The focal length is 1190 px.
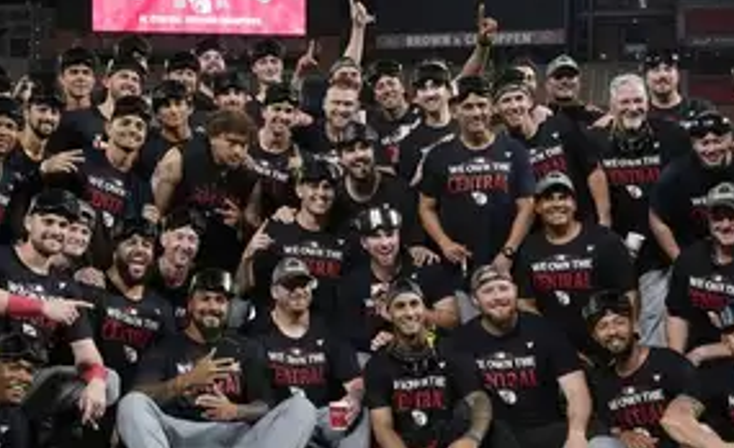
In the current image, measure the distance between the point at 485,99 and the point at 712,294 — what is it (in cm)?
205

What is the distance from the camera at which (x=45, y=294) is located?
651cm

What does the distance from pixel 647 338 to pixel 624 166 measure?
1253 mm

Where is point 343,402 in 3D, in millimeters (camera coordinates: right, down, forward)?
(-133, 1008, 6696)

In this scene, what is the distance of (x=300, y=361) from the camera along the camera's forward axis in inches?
271

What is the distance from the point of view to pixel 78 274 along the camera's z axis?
701 cm

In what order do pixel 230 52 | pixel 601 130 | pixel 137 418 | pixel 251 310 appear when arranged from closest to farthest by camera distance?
pixel 137 418 → pixel 251 310 → pixel 601 130 → pixel 230 52

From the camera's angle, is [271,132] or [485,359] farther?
[271,132]

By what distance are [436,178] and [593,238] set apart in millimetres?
1279

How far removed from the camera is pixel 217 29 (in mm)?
40752

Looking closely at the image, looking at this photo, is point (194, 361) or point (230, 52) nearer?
point (194, 361)

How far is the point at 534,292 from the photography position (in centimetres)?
739

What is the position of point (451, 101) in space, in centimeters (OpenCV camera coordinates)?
(66, -96, 933)

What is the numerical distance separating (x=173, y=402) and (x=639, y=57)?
2027 inches

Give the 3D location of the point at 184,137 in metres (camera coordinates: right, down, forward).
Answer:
(-1.38, -0.65, 8.90)

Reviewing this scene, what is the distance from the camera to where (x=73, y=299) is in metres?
6.59

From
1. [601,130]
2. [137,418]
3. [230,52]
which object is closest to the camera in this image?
[137,418]

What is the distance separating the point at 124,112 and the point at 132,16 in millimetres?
33542

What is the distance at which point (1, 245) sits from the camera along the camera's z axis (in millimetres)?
7009

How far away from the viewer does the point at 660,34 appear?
58.3 meters

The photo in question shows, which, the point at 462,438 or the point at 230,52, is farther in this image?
the point at 230,52

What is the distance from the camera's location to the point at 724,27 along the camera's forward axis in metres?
58.2

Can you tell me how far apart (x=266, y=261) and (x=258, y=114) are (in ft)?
9.71
